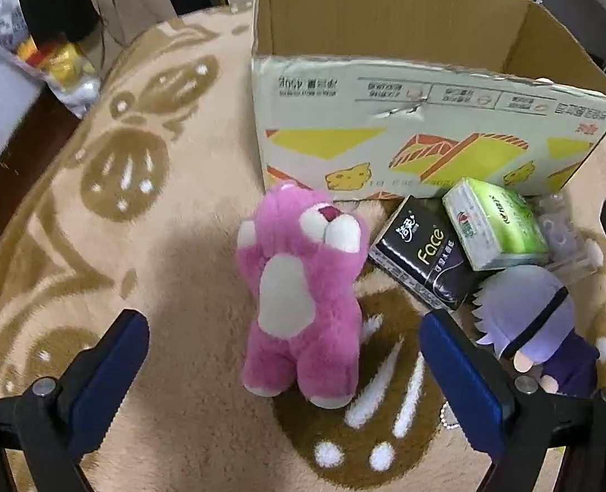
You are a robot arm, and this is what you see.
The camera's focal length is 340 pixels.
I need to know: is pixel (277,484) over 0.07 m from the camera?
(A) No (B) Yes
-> (B)
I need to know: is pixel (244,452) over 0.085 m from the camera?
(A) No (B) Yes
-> (B)
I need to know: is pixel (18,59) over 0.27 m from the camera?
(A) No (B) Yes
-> (B)
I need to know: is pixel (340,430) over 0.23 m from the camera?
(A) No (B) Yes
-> (A)
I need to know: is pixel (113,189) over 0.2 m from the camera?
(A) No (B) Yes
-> (B)
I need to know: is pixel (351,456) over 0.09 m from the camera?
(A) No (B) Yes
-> (B)
